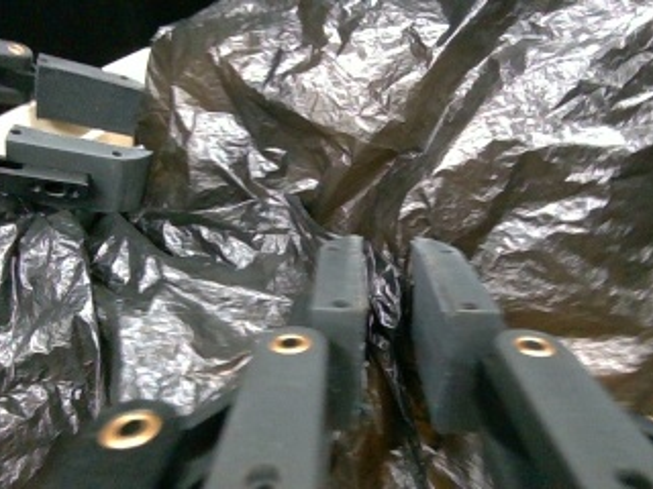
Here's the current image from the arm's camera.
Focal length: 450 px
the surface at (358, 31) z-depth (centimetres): 14
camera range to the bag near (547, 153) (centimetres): 10
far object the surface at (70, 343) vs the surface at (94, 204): surface at (94, 204)
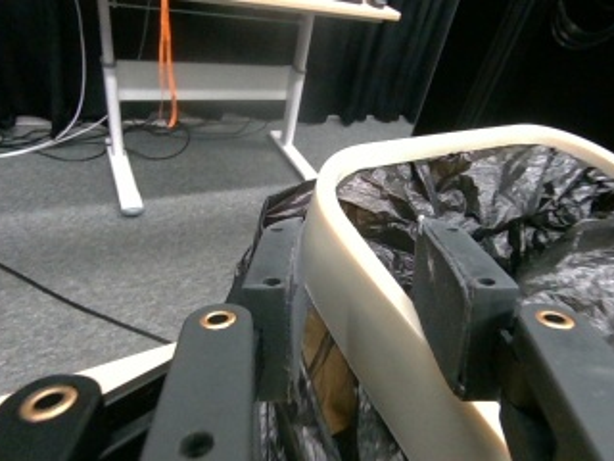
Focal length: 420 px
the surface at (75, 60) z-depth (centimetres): 157
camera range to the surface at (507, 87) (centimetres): 130
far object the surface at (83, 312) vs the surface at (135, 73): surface at (135, 73)
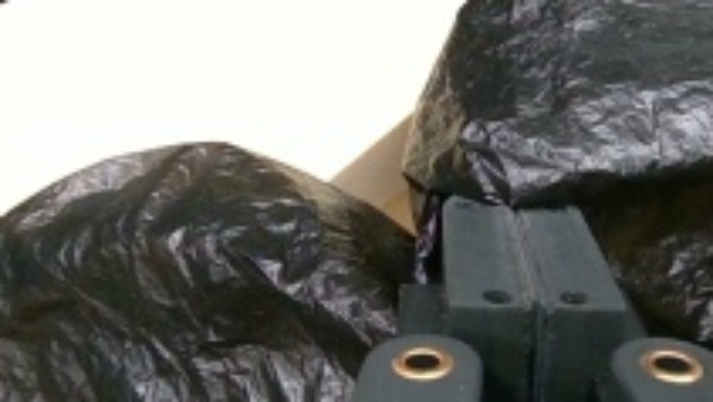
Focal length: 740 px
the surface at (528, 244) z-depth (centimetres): 9
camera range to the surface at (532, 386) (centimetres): 8
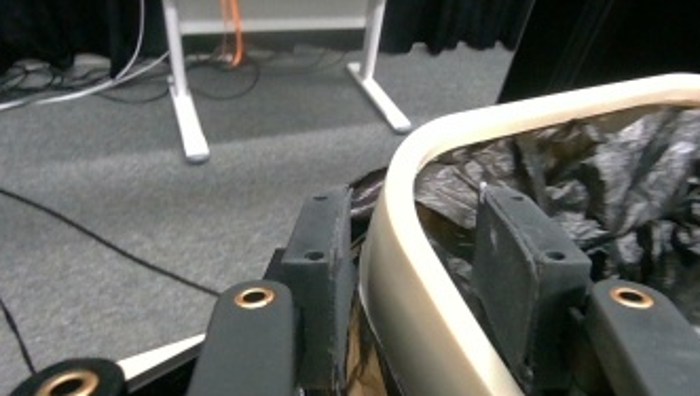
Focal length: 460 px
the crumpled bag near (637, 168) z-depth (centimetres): 16
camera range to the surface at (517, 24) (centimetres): 235
